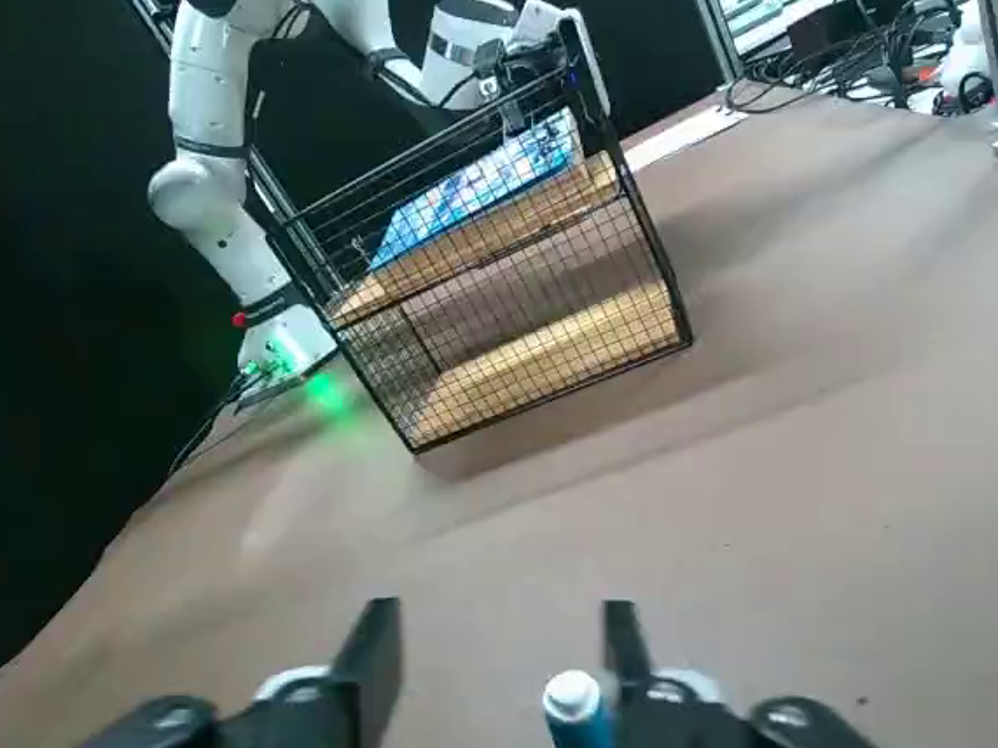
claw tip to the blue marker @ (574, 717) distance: 3.1 centimeters
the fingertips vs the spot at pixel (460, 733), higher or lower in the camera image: higher
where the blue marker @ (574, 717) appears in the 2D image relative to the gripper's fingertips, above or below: below
